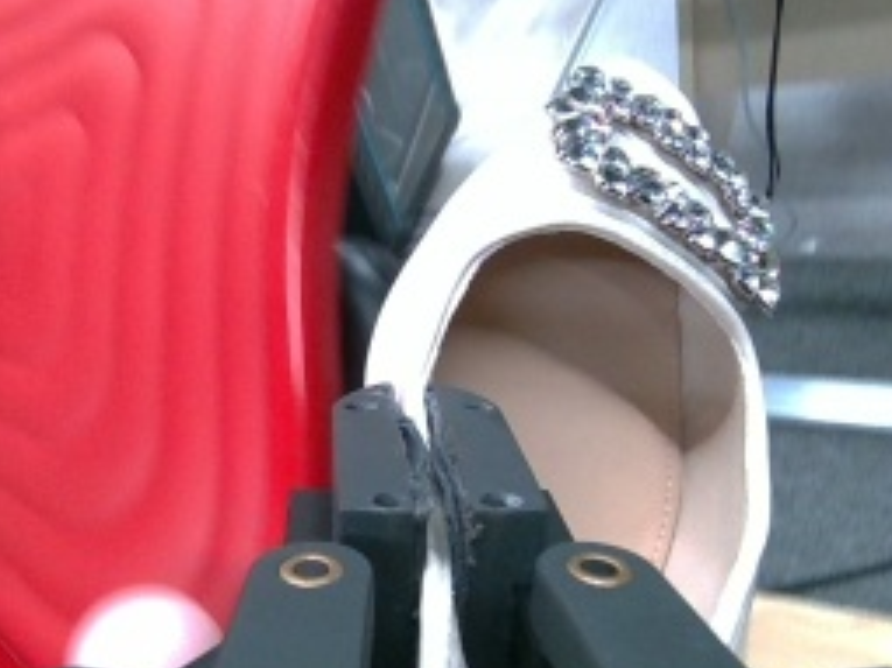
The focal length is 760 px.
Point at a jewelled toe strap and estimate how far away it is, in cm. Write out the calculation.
Location: (599, 110)
Endpoints: (560, 88), (774, 256)
Size in pixels = √((774 - 560)² + (256 - 88)²) = 272 px
True size ≈ 5.4 cm
Depth = focal length · true size / size in pixels = 760 · 5.4 / 272 = 15.1 cm
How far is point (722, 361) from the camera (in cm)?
14.6
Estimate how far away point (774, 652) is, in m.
0.43
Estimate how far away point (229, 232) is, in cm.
20.3
